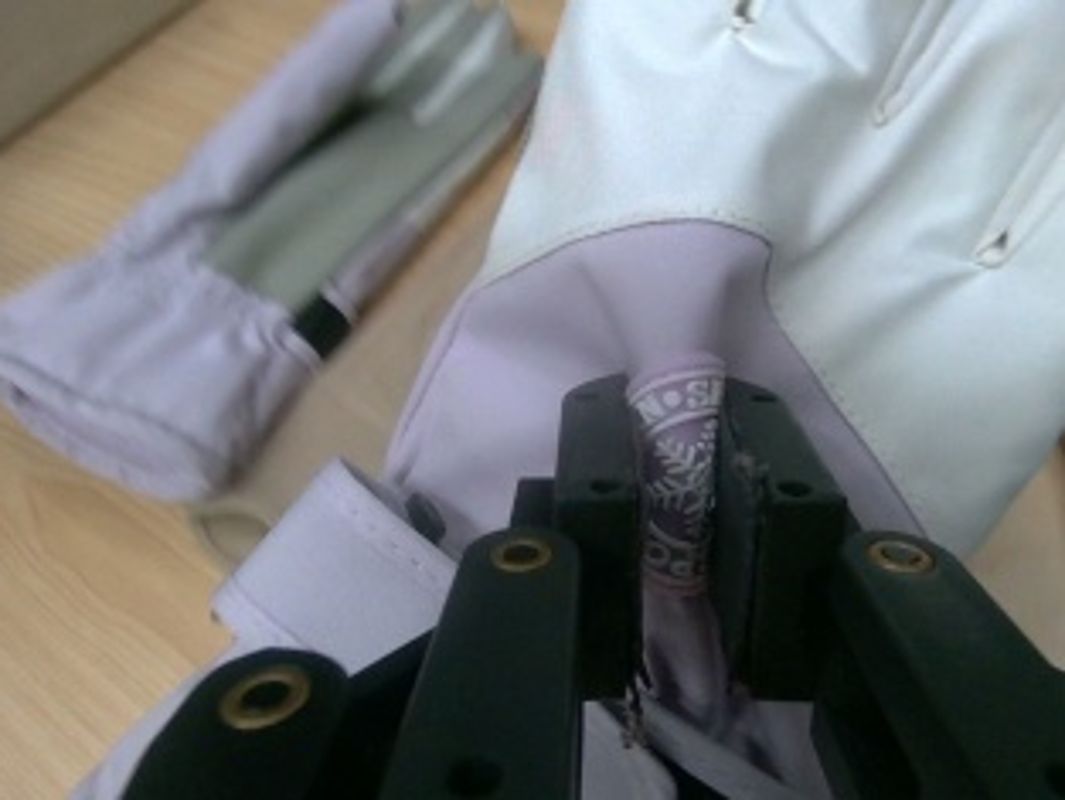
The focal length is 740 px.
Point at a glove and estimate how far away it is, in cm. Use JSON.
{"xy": [151, 352], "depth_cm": 22.1}
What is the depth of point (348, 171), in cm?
26.7
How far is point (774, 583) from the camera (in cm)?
7.7
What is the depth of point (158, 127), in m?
0.344
